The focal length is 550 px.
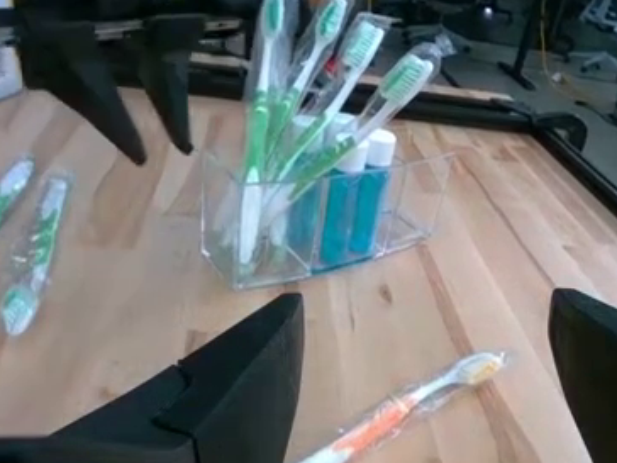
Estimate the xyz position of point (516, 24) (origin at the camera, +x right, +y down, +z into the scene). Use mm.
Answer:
(1816, -1812, 4612)

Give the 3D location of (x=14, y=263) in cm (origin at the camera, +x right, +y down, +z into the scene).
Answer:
(-18.1, 2.0, 37.2)

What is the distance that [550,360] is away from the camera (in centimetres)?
34.1

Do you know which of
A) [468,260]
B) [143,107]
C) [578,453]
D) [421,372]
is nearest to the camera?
[578,453]

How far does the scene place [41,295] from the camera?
349 mm

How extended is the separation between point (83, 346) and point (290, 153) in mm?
159

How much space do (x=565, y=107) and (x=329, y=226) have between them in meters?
4.09

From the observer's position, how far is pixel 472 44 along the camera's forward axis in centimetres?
475.9

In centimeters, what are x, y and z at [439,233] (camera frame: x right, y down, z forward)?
(11.4, 0.1, 46.6)

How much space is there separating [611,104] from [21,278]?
186.71 inches

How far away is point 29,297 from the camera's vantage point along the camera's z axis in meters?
0.34

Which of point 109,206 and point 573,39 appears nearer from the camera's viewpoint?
point 109,206

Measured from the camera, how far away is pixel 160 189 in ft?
1.56

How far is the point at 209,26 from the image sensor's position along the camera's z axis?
0.35m

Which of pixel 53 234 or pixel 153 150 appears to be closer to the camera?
pixel 53 234

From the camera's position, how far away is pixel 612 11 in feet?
15.36

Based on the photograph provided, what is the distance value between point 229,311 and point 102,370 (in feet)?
0.26

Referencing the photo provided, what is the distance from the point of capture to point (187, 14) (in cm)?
33.7

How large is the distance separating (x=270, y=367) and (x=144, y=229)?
353 mm

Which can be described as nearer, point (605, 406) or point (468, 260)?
point (605, 406)

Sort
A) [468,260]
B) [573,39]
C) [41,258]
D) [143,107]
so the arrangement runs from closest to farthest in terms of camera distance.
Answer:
[41,258], [468,260], [143,107], [573,39]

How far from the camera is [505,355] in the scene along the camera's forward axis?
34.1 centimetres
